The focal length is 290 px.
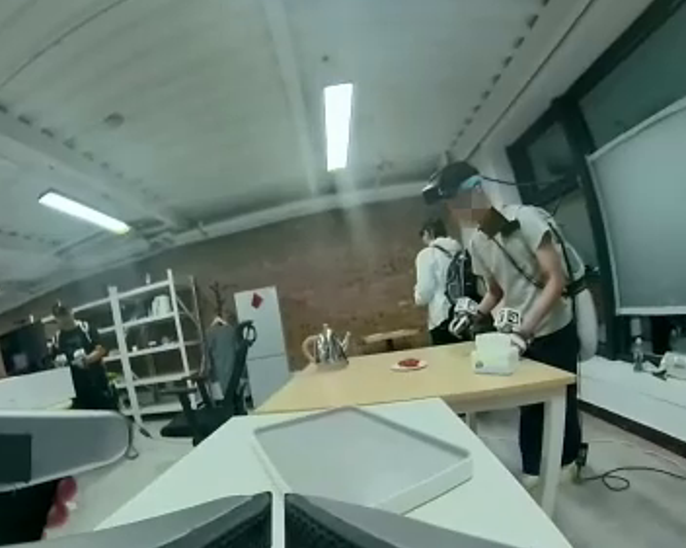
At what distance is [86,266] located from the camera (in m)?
3.861

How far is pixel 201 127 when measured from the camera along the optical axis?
7.972 feet

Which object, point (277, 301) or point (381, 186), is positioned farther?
point (381, 186)

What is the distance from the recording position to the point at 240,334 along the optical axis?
1.963 metres

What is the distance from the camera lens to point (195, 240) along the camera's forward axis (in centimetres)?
411.9

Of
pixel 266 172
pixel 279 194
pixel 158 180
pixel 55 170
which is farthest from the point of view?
pixel 279 194

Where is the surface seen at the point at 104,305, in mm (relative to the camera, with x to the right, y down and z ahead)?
(-3677, 296, 3670)

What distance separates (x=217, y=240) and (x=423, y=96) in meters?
3.160

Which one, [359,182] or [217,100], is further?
[359,182]

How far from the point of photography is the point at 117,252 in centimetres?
379.9

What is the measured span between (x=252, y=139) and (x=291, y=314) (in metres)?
2.271

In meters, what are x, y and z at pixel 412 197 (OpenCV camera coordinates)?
(0.964, -1.065, 4.263)

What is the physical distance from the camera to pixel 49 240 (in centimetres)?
308.4

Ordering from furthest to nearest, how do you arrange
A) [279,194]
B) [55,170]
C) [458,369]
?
1. [279,194]
2. [55,170]
3. [458,369]

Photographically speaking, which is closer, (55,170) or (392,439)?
(392,439)

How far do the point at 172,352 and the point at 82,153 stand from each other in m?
2.954

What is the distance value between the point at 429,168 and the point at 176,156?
3.252 metres

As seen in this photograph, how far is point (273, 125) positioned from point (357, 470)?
2974 millimetres

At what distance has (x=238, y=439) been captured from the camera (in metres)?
0.582

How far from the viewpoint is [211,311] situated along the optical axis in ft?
13.121

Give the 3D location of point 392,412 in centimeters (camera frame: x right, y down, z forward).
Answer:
(13.7, 34.1, 69.6)

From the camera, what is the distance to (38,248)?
9.649 feet

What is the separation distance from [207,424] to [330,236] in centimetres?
310.9
